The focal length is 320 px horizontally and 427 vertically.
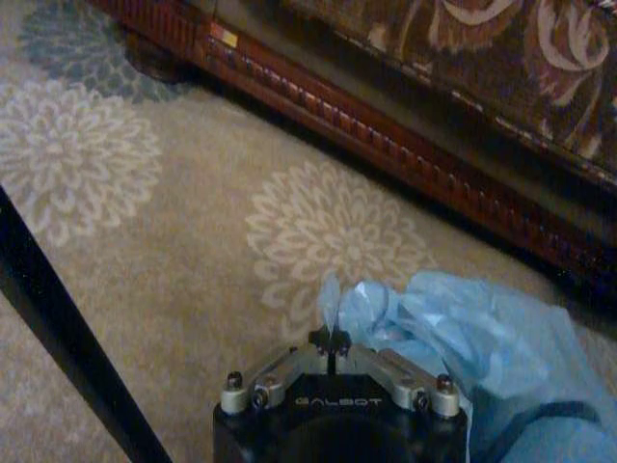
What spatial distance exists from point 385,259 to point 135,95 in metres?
0.608

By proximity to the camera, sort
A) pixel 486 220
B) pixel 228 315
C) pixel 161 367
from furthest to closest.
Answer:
pixel 486 220 > pixel 228 315 > pixel 161 367

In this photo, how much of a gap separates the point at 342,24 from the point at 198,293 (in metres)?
0.404

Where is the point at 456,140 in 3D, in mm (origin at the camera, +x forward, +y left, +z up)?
(678, -311, 154)

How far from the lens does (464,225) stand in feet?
2.872

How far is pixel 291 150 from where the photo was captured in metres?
0.778

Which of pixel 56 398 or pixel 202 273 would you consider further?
pixel 202 273

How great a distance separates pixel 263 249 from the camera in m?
0.582

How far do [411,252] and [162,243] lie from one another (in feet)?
1.723

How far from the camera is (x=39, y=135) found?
534mm

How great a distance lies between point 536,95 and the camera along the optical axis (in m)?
0.520

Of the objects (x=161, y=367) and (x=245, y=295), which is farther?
(x=245, y=295)

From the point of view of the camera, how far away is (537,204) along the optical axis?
28.15 inches

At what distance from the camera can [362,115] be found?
68.1cm

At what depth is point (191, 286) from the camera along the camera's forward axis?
1.602 feet

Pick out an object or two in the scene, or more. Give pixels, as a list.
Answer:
- garbage bag (472, 333)

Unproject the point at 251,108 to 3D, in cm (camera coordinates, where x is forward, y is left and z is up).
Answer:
(81.1, 15.9, 24.6)

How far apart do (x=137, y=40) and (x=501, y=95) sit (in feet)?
2.453
